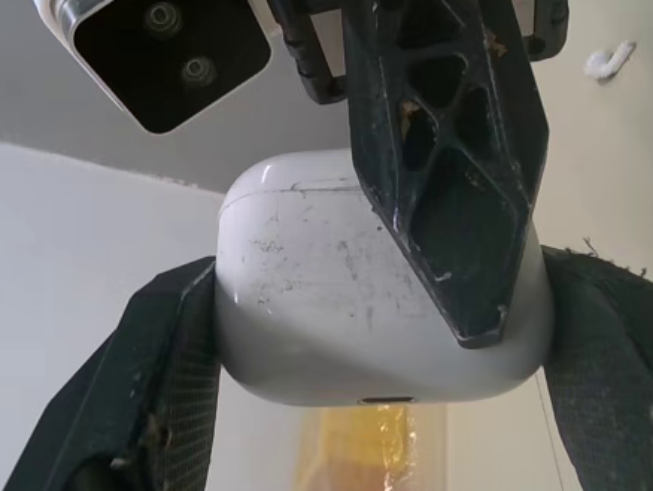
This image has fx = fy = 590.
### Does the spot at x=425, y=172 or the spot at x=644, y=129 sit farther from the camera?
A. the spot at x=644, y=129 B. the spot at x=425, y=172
A. the spot at x=644, y=129

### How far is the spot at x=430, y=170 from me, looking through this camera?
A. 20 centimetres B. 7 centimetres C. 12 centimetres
B. 7 centimetres

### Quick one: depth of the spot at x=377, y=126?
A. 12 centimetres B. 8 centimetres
B. 8 centimetres

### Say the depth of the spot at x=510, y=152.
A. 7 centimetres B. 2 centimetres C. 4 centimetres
A. 7 centimetres

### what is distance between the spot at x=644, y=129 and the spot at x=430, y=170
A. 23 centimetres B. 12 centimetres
A. 23 centimetres

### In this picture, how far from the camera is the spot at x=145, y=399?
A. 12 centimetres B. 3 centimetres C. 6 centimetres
C. 6 centimetres

